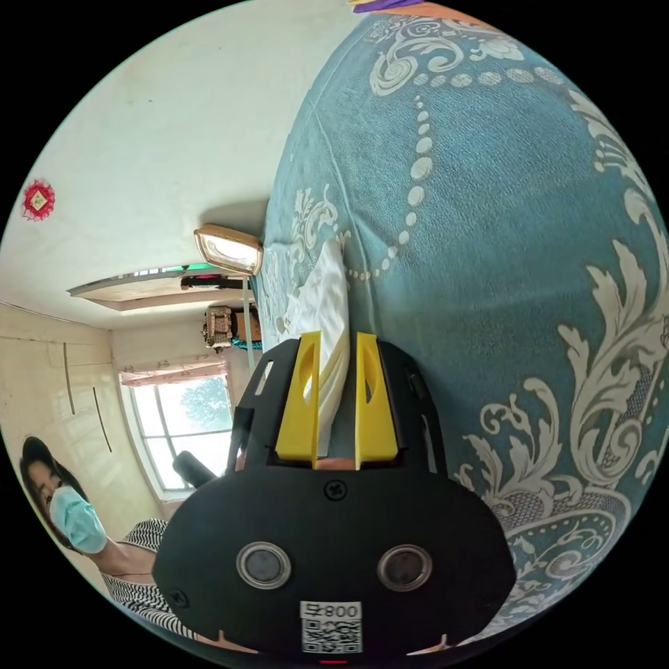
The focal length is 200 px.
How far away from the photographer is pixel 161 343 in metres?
2.65

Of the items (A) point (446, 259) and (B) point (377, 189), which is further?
(B) point (377, 189)

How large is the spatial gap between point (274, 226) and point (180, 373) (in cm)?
354.5

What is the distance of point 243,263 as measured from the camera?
1.10 metres

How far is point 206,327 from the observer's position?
8.284ft

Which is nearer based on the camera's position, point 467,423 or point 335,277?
point 467,423

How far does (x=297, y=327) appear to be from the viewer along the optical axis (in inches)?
16.73

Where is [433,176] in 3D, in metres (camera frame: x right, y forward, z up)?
(0.069, 0.098, 0.115)

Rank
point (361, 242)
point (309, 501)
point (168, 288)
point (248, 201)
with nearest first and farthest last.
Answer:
point (309, 501)
point (361, 242)
point (248, 201)
point (168, 288)

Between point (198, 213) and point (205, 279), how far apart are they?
2.395ft

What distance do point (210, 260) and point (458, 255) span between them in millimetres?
1401

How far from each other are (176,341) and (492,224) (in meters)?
4.00

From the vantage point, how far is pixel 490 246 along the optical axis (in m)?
0.08

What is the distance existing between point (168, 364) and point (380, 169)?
4042 millimetres

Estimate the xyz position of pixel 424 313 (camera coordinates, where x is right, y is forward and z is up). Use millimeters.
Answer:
(64, 133, 19)

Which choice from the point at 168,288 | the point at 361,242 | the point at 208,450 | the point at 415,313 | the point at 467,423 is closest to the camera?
the point at 467,423

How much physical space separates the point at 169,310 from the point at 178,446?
2.89m

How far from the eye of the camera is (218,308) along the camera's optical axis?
7.934ft

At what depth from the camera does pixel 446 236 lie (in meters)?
0.10

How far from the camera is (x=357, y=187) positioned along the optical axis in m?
0.18

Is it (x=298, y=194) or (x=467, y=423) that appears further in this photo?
(x=298, y=194)

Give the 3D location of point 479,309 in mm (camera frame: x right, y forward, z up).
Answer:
(81, 93, 18)

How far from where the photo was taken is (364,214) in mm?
180
